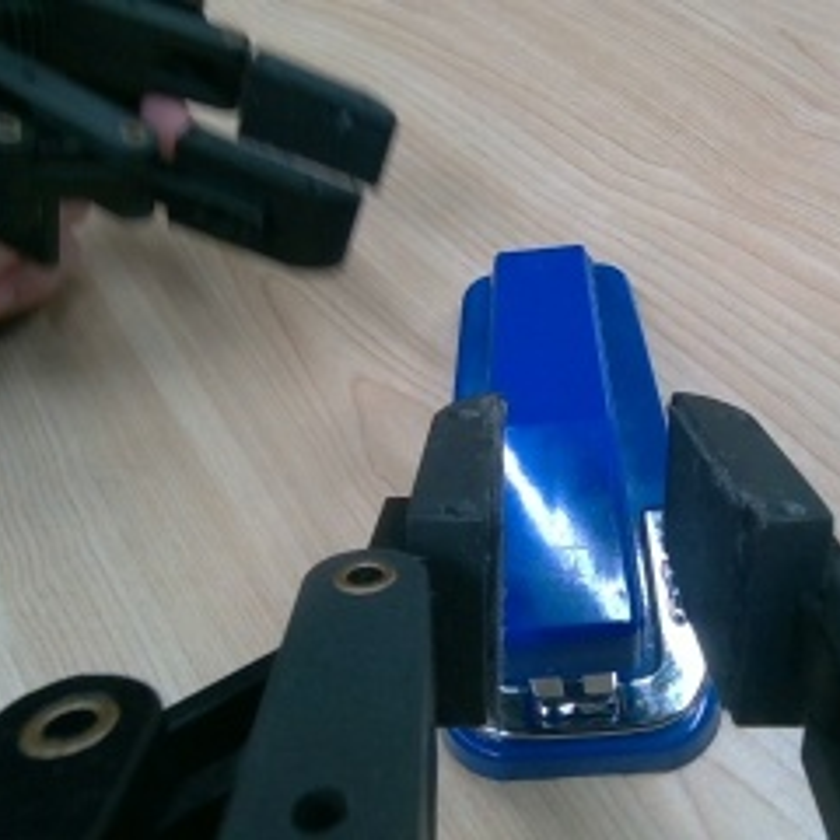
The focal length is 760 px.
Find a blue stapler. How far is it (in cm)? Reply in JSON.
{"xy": [582, 369], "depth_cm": 14.6}
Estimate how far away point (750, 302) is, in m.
0.220
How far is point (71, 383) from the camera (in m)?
0.228
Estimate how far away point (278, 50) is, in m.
0.336
